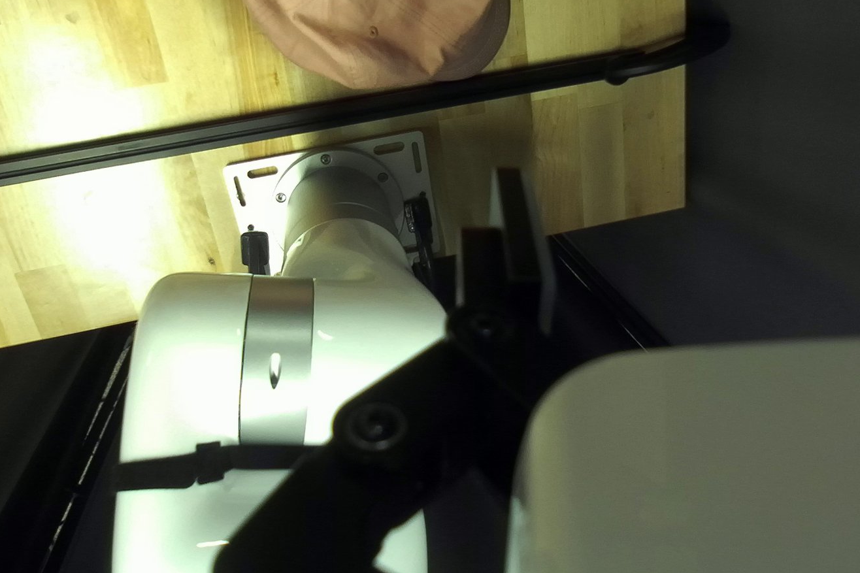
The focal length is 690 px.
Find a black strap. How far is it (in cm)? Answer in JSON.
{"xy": [191, 462], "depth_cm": 34.7}
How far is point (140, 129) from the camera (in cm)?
61.9
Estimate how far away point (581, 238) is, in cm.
113.0
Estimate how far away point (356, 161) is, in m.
0.61
